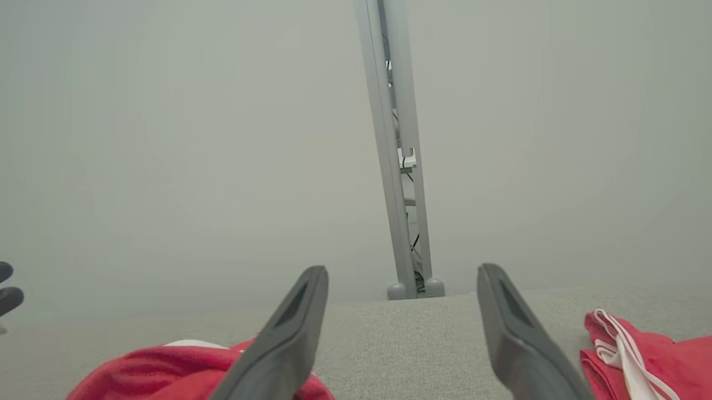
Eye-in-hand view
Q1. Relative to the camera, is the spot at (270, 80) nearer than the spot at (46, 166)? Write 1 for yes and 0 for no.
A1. 1

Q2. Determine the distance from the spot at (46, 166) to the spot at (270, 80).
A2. Around 47.0 centimeters.

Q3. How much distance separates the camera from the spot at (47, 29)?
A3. Around 68.4 centimeters.

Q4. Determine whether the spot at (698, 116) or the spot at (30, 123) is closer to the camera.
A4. The spot at (698, 116).

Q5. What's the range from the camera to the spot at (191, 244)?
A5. Around 75.7 centimeters.

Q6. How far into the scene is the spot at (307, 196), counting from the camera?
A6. Around 69.7 centimeters.

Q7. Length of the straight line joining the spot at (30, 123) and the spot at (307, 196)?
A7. Around 51.7 centimeters.

